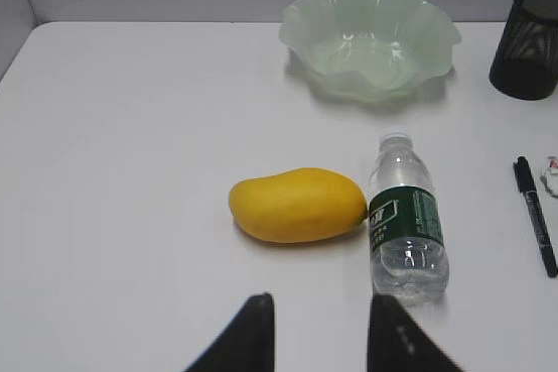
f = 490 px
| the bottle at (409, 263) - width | 5.5 centimeters |
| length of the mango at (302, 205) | 11.2 centimeters |
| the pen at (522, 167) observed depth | 50.4 centimeters |
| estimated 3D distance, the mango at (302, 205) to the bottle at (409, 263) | 9.8 centimeters |
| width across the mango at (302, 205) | 6.3 centimeters |
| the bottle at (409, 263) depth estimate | 37.3 centimeters |
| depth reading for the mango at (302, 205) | 40.6 centimeters |
